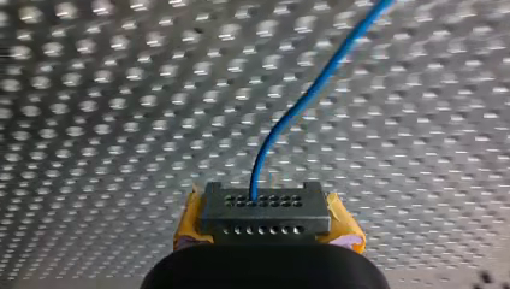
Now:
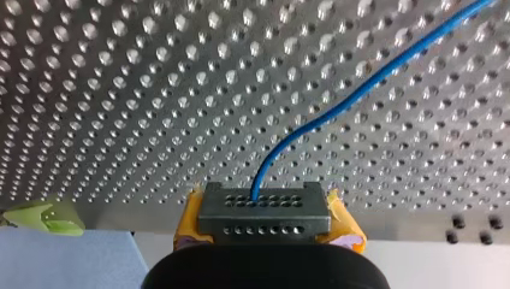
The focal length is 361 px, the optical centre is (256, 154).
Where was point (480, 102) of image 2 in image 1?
hidden
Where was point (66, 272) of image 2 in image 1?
out of view
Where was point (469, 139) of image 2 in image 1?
hidden
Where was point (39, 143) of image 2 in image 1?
out of view
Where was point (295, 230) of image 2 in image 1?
moved
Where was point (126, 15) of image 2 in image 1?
out of view
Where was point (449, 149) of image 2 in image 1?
hidden
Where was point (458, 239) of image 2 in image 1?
out of view
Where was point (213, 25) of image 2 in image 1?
out of view
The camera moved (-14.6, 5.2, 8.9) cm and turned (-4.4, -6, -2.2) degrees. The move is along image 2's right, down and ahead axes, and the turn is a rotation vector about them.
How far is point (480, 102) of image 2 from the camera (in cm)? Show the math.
In image 1: hidden, so can't triangulate
Depth ≈ 22.2 cm
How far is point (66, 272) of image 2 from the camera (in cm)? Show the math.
In image 1: out of view, so can't triangulate
Depth ≈ 58.8 cm
